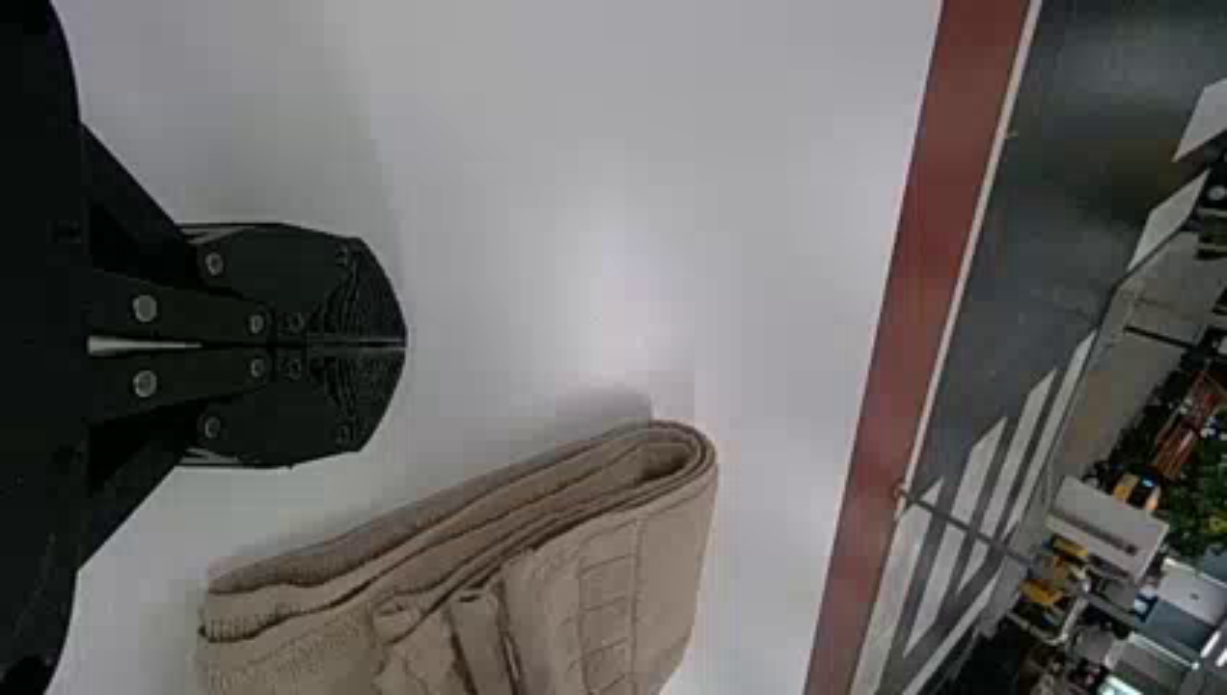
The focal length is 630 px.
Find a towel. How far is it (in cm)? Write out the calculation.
Location: (609, 577)
Endpoints: (264, 557), (701, 557)
Span in the image = 701 − 264 = 437 px
Real span ≈ 20.4 cm
Distance from the camera = focal length × real span / span in the image = 630 × 20.4 / 437 = 29.4 cm
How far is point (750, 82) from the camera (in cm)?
29.5
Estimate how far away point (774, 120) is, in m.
0.315
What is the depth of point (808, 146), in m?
0.342
